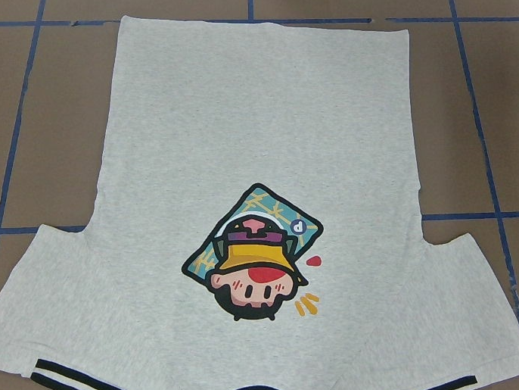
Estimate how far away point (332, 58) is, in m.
0.971
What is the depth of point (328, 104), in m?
0.925
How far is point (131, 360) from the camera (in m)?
0.739
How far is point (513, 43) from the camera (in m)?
1.011
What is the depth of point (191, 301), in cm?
77.6
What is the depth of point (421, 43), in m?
1.001
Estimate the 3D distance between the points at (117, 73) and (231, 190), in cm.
30.6
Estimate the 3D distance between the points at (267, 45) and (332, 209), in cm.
33.9
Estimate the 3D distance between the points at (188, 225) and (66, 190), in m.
0.209
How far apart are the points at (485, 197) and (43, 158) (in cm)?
73.8
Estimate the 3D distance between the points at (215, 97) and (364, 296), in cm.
42.1
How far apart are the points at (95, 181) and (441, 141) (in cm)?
58.9
